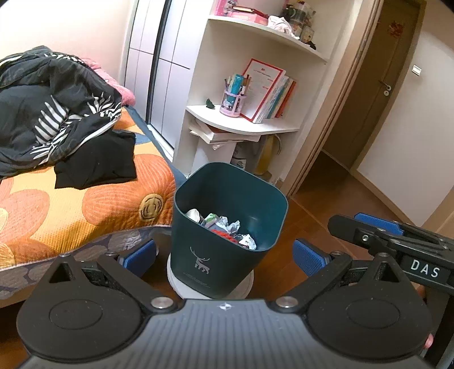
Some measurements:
Tell me if the square dark-green plastic waste bin is wider than 10 centimetres. yes
Give the depth of the orange flowered quilted bedspread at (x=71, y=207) relative to the camera. I need it in centimeters. 39.1 centimetres
